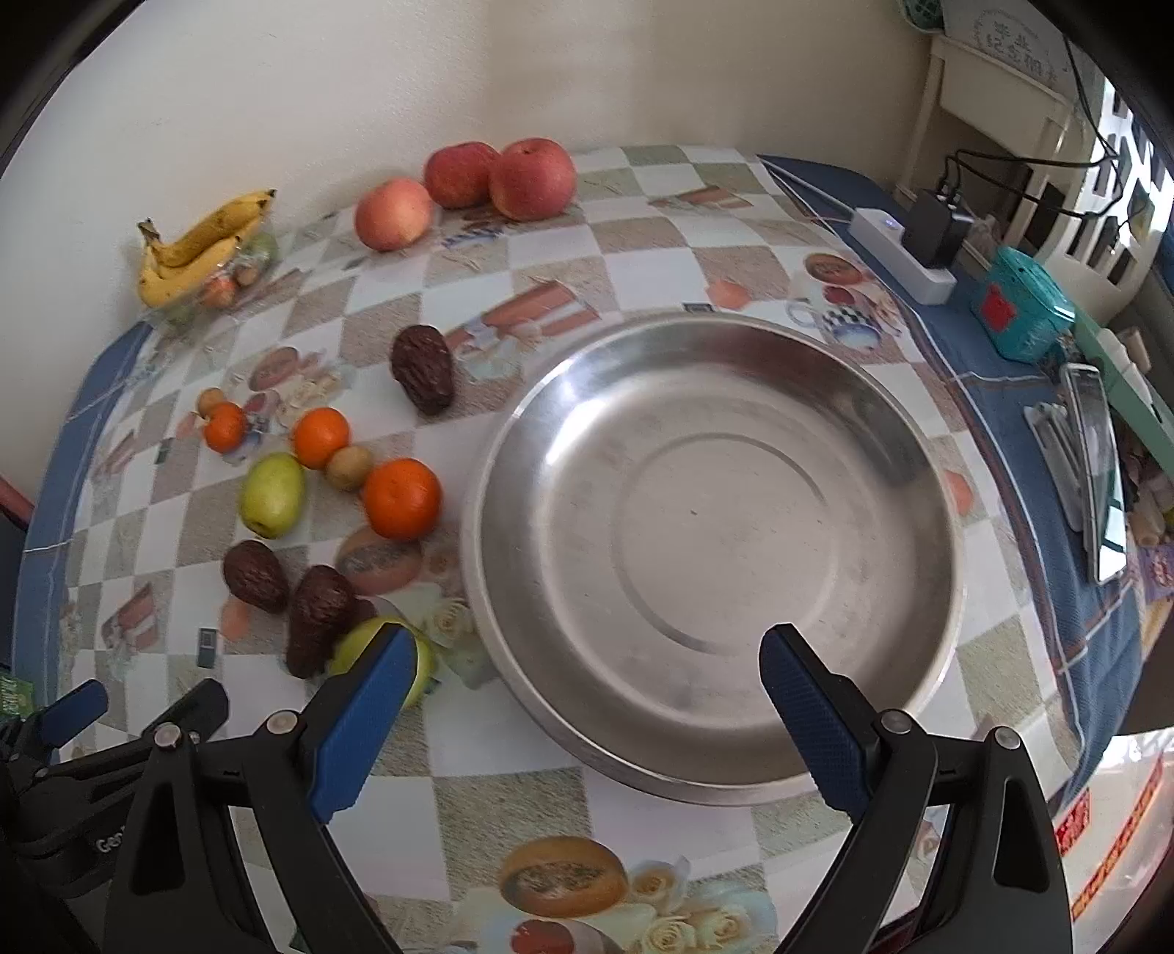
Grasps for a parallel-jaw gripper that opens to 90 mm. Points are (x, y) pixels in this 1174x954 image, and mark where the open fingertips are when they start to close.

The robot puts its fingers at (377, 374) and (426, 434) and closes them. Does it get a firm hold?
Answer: No

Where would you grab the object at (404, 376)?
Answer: [[383, 391], [472, 368]]

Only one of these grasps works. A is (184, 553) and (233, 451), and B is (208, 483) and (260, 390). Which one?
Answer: B

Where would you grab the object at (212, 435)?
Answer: [[207, 470], [258, 401]]

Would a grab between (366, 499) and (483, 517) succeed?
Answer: No

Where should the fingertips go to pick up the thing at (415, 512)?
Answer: [[368, 553], [456, 468]]

